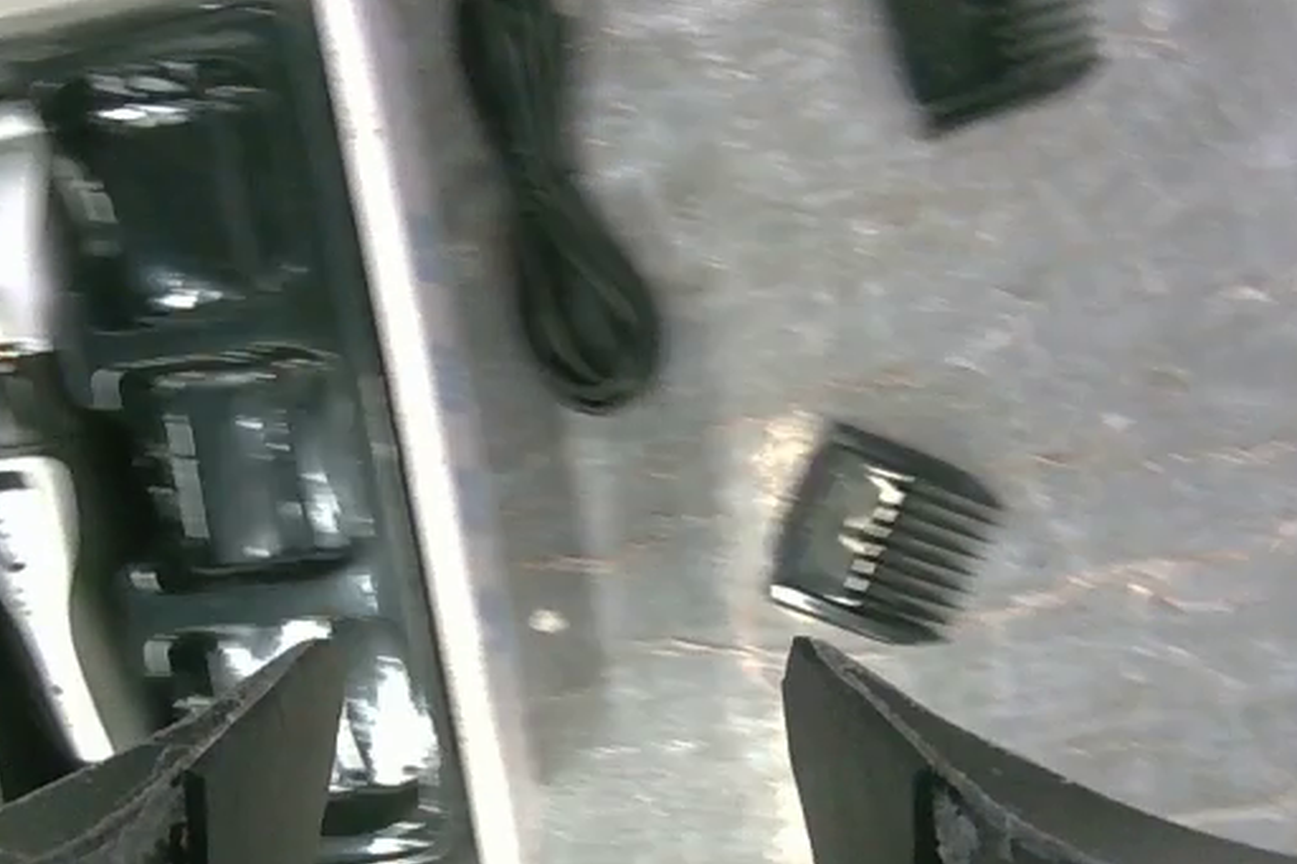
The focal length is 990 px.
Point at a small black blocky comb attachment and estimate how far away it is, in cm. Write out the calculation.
Pixel: (887, 525)
Edge pixels: (849, 628), (918, 451)
Size in the image = √((918 − 849)² + (628 − 451)²) = 190 px
Actual size ≈ 5.0 cm
Depth = focal length × actual size / size in the image = 990 × 5.0 / 190 = 26.1 cm
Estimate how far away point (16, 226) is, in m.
0.22
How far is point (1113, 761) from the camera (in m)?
0.27
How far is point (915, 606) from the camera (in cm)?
26.2
